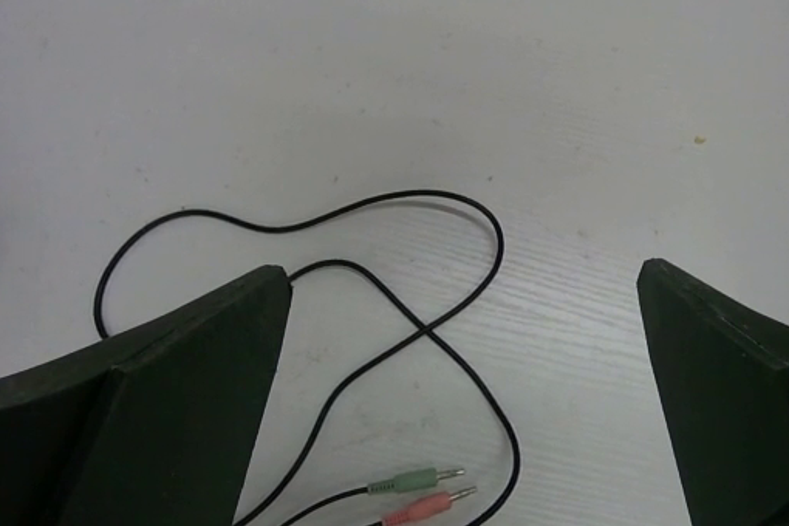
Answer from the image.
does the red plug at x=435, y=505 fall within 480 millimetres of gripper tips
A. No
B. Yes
B
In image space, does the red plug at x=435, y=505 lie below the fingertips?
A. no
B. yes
B
